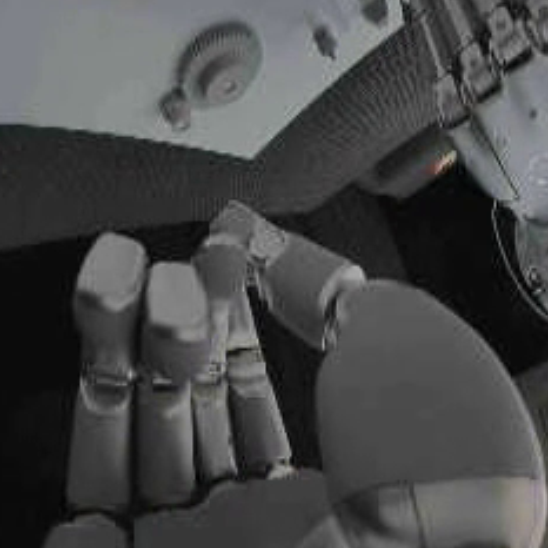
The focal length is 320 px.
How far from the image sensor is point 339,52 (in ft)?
0.864

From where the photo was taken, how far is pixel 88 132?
19.4 cm

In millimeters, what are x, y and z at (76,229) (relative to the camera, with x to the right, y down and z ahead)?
(-199, -37, 282)

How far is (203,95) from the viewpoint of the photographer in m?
0.204

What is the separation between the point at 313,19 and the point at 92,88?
16.0 cm

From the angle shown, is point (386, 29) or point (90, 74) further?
point (386, 29)

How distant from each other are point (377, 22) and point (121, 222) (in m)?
0.297

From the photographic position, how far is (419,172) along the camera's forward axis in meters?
1.521

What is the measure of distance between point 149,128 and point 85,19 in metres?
0.103

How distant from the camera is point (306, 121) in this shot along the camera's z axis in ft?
1.193

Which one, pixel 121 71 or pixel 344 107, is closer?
pixel 121 71

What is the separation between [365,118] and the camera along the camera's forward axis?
445 mm

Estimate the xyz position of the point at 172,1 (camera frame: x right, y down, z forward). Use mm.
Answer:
(-57, -120, 145)

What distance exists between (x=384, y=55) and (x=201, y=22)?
0.742 feet

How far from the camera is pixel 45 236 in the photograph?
257mm

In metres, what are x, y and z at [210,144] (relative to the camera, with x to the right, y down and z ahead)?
(-0.063, -0.102, 0.298)

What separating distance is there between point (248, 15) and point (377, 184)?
138.8 cm

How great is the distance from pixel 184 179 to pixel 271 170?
0.490 ft

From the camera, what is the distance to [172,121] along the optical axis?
21.2 cm

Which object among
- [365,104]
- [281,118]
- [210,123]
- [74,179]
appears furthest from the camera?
[365,104]

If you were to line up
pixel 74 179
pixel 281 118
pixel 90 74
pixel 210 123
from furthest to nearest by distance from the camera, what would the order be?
pixel 281 118 > pixel 210 123 > pixel 74 179 > pixel 90 74

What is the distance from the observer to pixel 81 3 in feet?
0.379

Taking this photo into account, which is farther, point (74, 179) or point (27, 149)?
point (74, 179)
